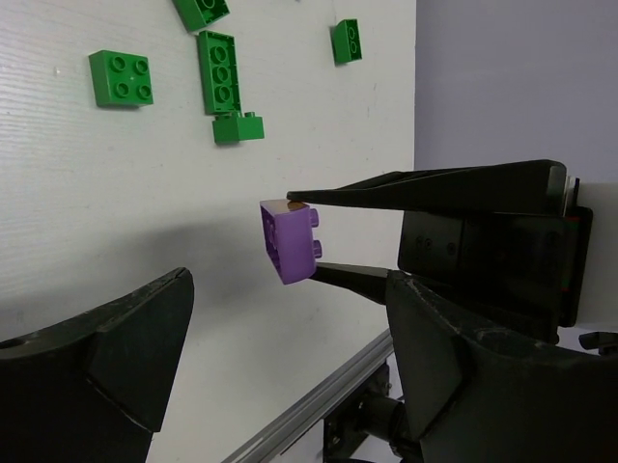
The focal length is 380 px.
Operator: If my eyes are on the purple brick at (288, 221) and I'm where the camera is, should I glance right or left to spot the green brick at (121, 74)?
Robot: left
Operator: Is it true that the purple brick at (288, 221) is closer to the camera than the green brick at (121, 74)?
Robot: yes
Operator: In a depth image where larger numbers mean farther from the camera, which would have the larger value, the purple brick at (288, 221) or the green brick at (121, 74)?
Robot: the green brick
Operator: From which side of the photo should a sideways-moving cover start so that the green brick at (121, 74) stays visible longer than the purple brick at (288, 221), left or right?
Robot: right
